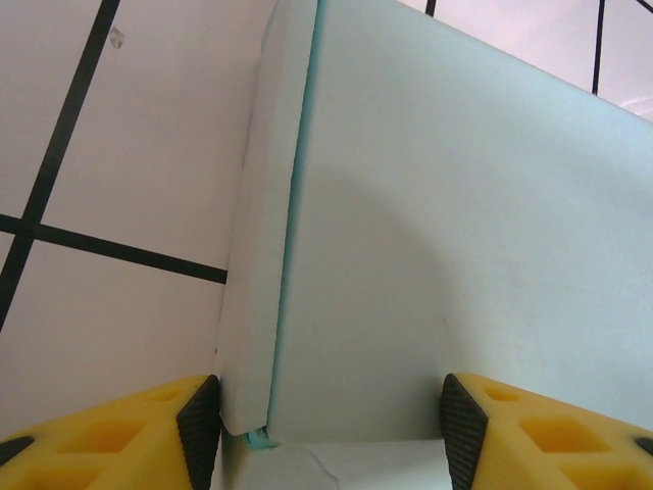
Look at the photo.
Question: Say the depth of pixel [147, 256].
Answer: Approx. 10.7 centimeters.

Question: Say the depth of pixel [546, 245].
Answer: Approx. 11.4 centimeters.

Question: Say the depth of pixel [32, 371].
Answer: Approx. 9.5 centimeters.

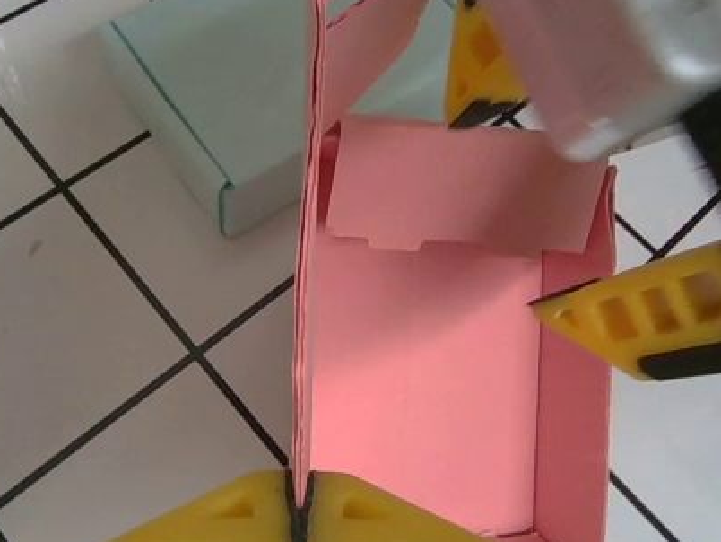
Question: Say the depth of pixel [67, 90].
Answer: Approx. 32.9 centimeters.

Question: Say the depth of pixel [318, 532].
Answer: Approx. 7.4 centimeters.

Question: Say the depth of pixel [29, 76].
Answer: Approx. 32.8 centimeters.

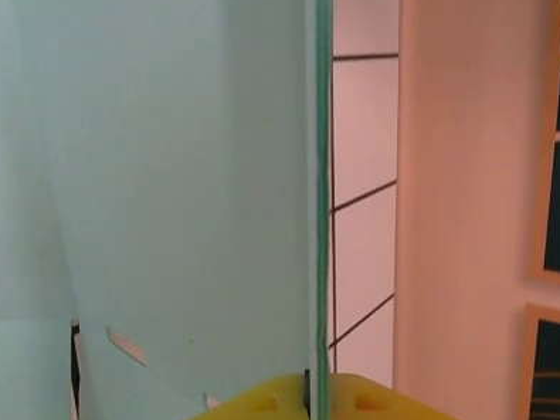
Question: Say the depth of pixel [528, 362].
Answer: Approx. 46.6 centimeters.

Question: Say the depth of pixel [348, 4].
Answer: Approx. 35.7 centimeters.

Question: Say the depth of pixel [71, 295].
Answer: Approx. 19.3 centimeters.

